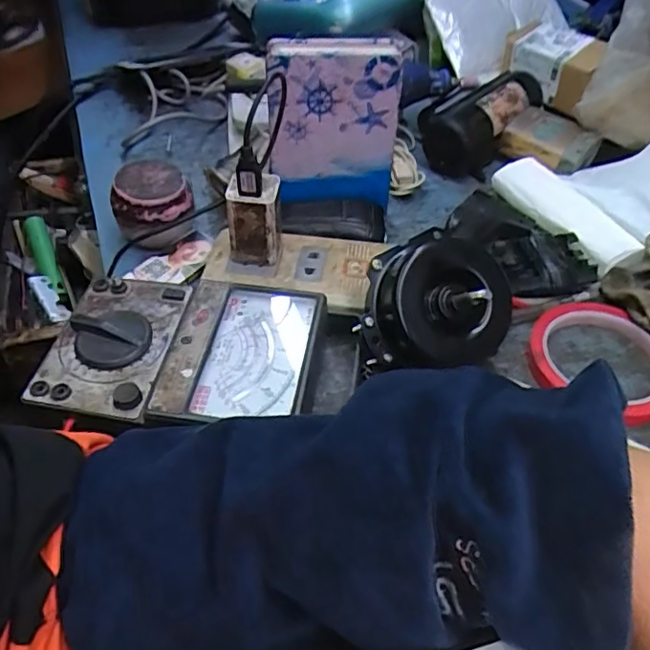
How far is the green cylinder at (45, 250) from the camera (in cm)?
60.6
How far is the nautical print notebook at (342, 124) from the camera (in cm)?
45.1
